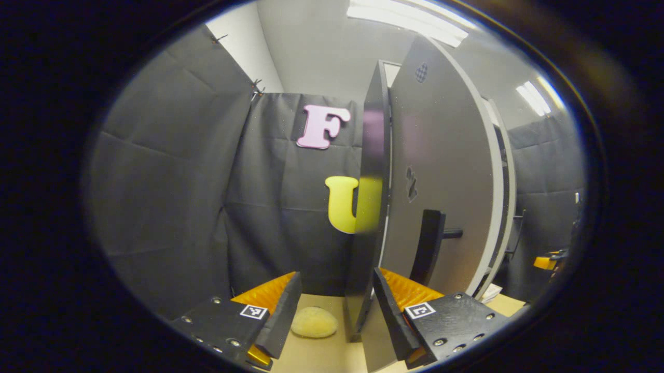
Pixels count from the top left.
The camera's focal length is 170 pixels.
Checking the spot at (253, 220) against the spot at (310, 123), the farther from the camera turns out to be the spot at (310, 123).
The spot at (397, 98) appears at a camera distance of 35.1 cm.
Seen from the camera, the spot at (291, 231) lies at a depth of 81.6 cm.
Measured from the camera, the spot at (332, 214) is 85.3 cm away.
